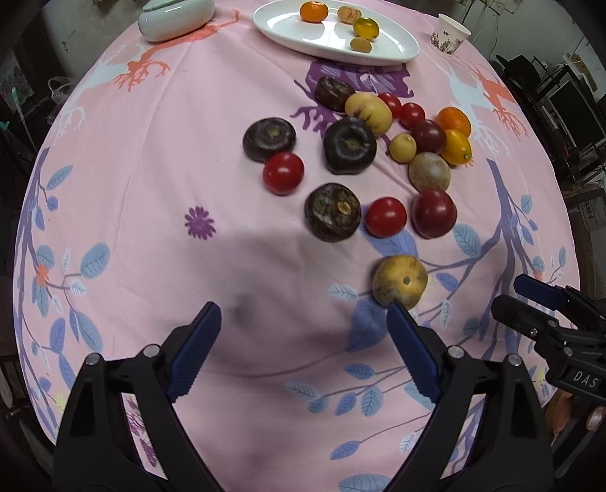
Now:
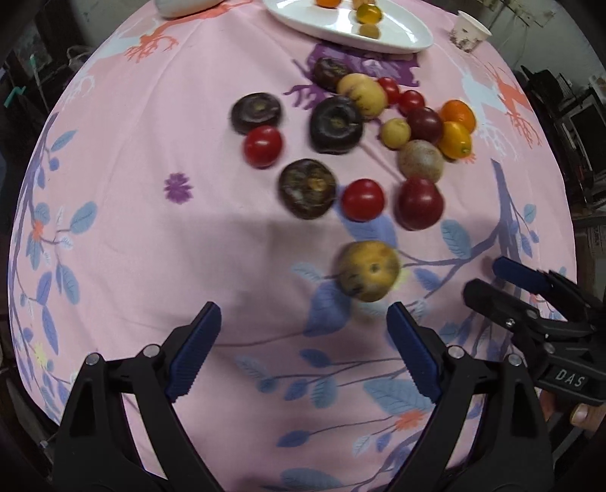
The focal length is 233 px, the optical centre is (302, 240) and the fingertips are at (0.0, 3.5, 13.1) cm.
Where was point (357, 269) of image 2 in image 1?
[391, 284]
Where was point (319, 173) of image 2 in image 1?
[343, 196]
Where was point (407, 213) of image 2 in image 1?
[424, 224]
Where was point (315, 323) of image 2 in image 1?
[357, 339]
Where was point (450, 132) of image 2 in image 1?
[450, 140]
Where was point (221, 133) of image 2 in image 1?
[236, 162]
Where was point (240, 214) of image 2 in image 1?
[270, 244]
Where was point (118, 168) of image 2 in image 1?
[128, 206]
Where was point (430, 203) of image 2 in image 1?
[445, 213]
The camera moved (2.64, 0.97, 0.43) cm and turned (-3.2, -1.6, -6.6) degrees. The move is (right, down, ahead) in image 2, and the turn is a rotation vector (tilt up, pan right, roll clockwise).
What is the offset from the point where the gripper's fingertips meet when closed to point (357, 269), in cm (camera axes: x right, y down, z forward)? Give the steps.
Match in image 1: (391, 284)
Lens distortion: too large to triangulate
Estimated depth ≈ 14.0 cm
Right of the camera = (x - centre x) · depth / focal length = (357 - 302) · 14.0 / 233 = 3.3 cm
Down from the camera = (y - centre y) · depth / focal length = (269 - 240) · 14.0 / 233 = 1.7 cm
From the fingertips = (right, down, depth) - fingertips = (3.3, 1.7, 14.0) - (0.0, 3.5, 13.1) = (3.3, -1.8, 0.9) cm
Between the fingers? maybe
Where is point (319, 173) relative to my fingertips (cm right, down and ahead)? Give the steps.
Match in image 1: (343, 196)
Lens distortion: small
Without the rotation = (343, 196) rotated by (3.2, 1.6, 6.6) degrees = (356, 188)
Parallax in x = 356 - 319 = 37 px
Pixels from centre = 356 - 302 = 54 px
Depth = (focal length · move right - pixels from centre · move ahead) / parallax = (233 · 2.64 - 54 · 0.43) / 37 = (615.12 - 23.22) / 37 = 591.9 / 37 = 16.0 cm
Right of the camera ≈ 1.1 cm
Down from the camera ≈ -4.8 cm
From the fingertips = (right, down, depth) - fingertips = (1.1, -4.8, 16.0) - (0.0, 3.5, 13.1) = (1.1, -8.3, 2.9) cm
Between the fingers? no
